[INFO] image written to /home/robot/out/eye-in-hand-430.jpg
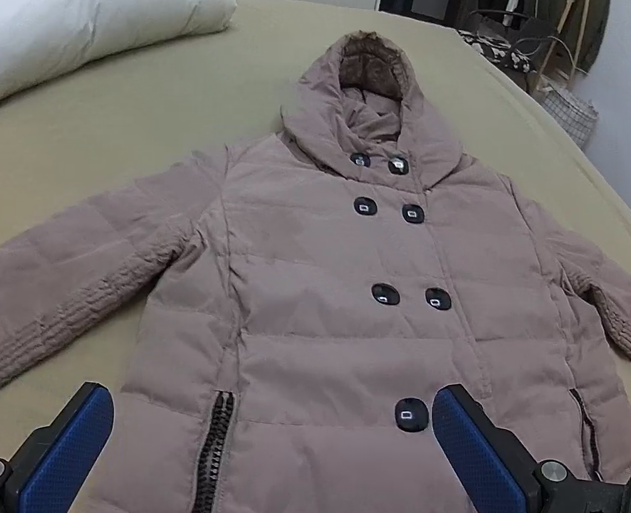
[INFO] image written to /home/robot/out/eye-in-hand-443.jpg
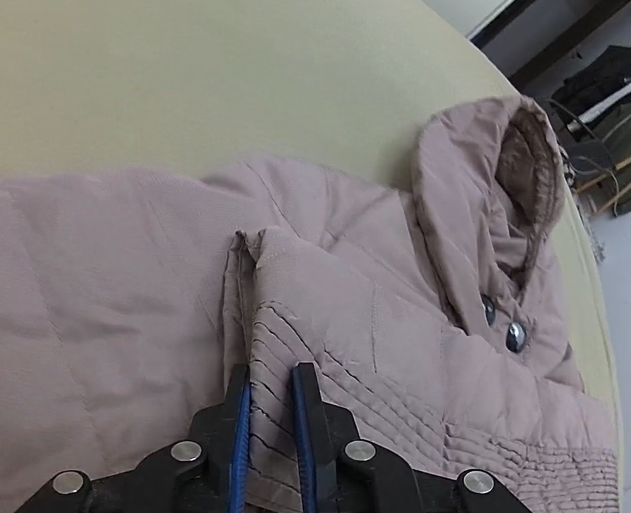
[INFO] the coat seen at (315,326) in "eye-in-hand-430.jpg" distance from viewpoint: 0.291 meters
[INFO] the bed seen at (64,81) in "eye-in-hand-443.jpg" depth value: 0.190 meters
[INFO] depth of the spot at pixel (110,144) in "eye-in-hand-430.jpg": 0.470 meters
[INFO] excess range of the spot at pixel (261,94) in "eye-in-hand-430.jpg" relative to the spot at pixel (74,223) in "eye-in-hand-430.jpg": 0.277 meters
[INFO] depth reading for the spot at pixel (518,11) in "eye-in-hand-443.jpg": 3.188 meters
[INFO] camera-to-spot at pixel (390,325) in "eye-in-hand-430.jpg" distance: 0.304 meters
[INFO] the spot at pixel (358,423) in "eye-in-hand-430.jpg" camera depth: 0.243 meters
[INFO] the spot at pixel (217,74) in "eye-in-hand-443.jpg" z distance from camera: 0.269 meters
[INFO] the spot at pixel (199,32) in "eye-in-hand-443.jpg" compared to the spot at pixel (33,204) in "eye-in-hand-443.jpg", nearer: the spot at pixel (33,204) in "eye-in-hand-443.jpg"
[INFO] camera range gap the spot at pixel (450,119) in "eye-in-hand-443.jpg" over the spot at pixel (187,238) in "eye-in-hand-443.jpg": 0.185 meters
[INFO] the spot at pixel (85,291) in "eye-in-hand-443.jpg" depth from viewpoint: 0.127 meters
